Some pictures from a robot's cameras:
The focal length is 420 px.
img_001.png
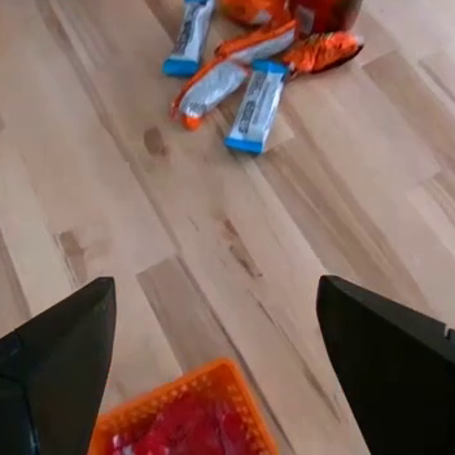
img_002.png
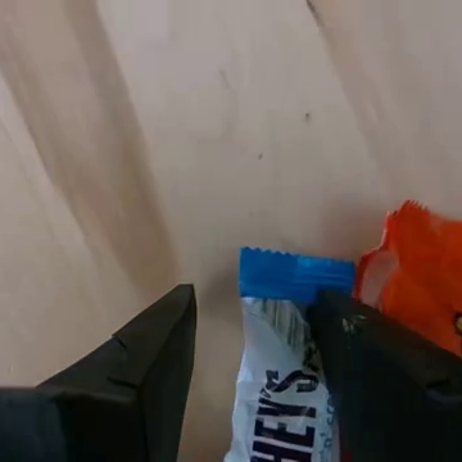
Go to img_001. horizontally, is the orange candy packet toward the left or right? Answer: Right
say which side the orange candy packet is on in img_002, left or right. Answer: Right
